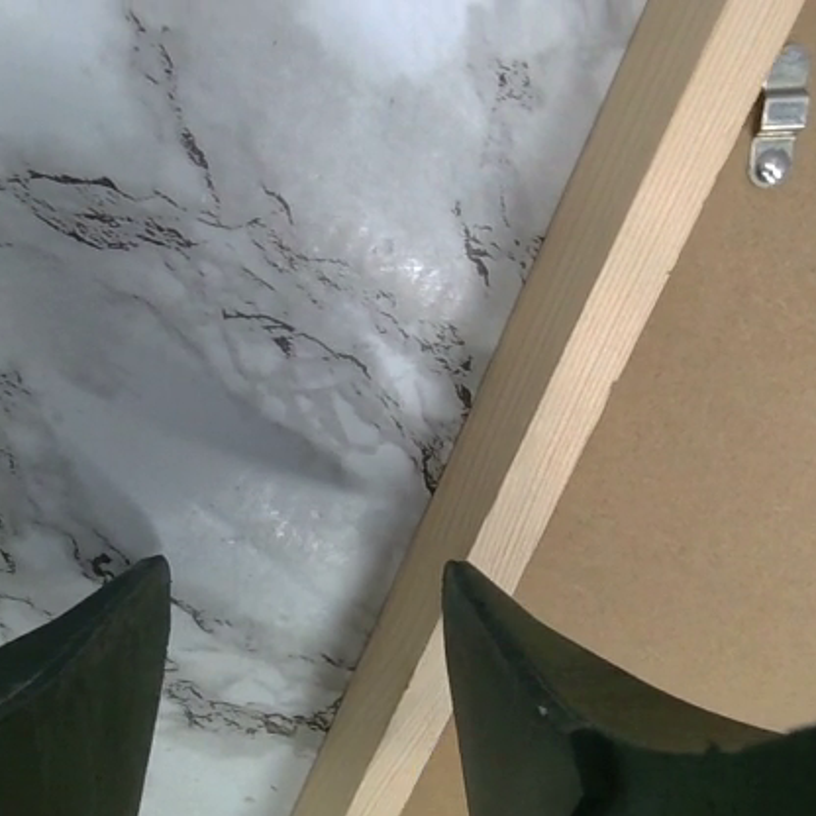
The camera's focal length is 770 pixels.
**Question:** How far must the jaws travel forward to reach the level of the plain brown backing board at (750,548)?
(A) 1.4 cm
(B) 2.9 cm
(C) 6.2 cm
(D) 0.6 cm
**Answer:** B

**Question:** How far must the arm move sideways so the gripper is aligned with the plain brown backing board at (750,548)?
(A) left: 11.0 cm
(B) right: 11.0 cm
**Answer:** B

